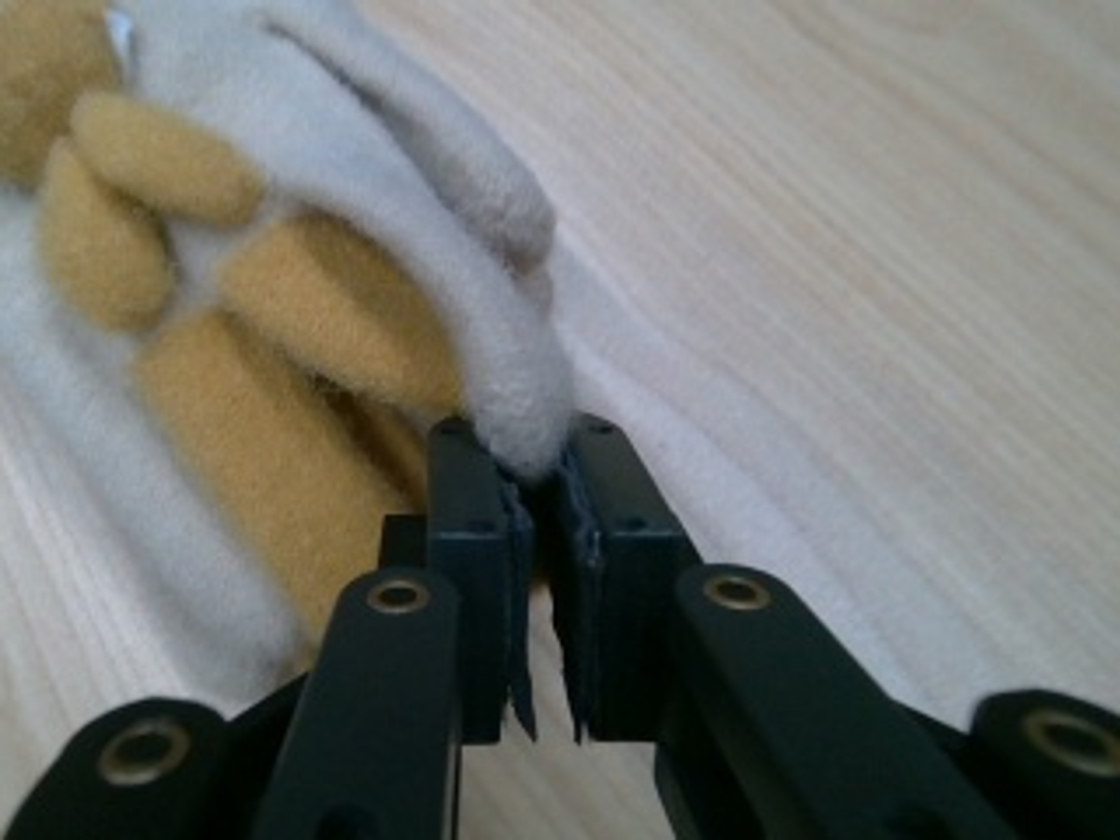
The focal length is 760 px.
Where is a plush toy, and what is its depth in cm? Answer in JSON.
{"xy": [288, 236], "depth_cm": 9.6}
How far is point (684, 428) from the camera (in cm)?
14.2
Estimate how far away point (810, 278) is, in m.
0.152
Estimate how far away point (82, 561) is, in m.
0.135
